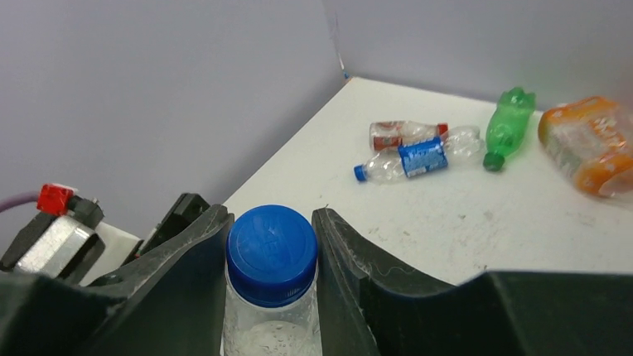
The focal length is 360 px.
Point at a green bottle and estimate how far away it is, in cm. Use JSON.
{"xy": [509, 117], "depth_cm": 62.1}
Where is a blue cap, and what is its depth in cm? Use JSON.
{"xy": [270, 244], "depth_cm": 11.1}
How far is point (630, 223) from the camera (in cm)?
48.3
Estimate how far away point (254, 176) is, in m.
0.859
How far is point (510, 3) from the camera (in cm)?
58.4
